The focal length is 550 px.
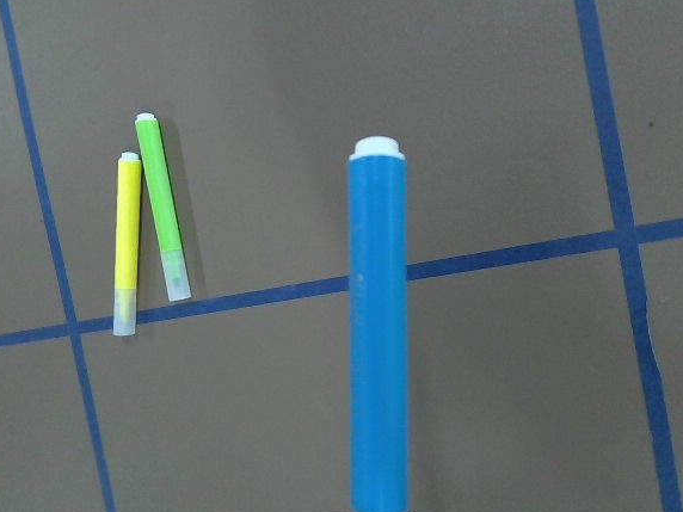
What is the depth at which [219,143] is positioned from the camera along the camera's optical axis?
14.84 inches

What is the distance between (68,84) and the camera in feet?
1.351

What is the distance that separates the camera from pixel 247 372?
0.387 meters

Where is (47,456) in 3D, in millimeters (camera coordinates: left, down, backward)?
(244, 166, -453)

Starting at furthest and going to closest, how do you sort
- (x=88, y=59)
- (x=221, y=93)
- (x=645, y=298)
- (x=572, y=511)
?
1. (x=88, y=59)
2. (x=221, y=93)
3. (x=572, y=511)
4. (x=645, y=298)

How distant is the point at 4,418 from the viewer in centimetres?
46.4

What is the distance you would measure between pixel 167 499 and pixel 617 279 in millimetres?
351

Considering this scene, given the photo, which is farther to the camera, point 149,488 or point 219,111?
point 149,488

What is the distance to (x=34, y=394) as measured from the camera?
45.1 centimetres

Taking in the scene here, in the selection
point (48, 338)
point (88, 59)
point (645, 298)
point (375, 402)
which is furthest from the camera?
point (48, 338)

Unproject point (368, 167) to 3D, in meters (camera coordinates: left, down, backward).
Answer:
(-0.007, -0.022, -0.137)

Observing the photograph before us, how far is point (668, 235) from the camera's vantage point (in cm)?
29.9

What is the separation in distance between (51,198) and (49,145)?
0.042 meters

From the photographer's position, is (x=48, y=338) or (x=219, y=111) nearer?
(x=219, y=111)

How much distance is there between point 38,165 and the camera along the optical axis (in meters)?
0.428

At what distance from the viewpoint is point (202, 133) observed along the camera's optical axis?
380mm

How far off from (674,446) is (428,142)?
0.219 meters

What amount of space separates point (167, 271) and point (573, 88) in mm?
282

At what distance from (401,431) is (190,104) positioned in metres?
0.310

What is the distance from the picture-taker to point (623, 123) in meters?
0.300

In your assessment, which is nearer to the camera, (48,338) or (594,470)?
(594,470)

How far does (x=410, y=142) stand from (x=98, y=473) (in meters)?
0.353

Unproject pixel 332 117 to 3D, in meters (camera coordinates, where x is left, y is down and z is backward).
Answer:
(0.006, -0.088, -0.350)
